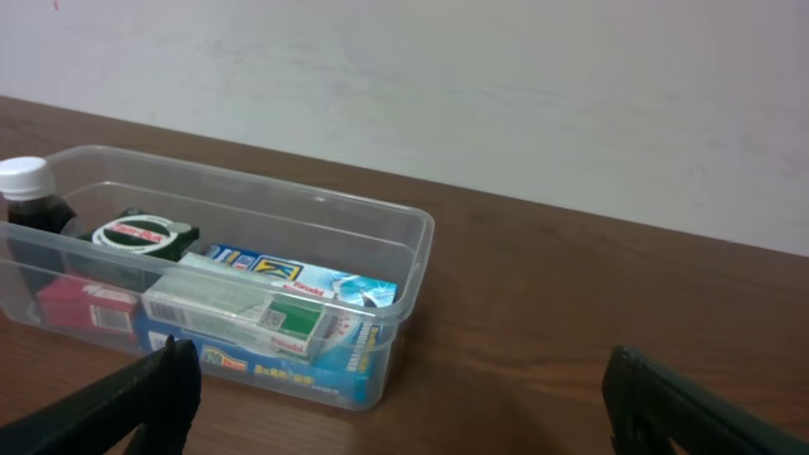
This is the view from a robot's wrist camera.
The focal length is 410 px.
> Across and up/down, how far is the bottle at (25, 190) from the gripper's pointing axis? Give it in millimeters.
left: 257 / down: 22
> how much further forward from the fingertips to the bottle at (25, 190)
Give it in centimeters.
18.8
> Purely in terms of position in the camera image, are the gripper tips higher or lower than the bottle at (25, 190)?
lower
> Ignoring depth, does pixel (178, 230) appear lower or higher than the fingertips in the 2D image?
higher
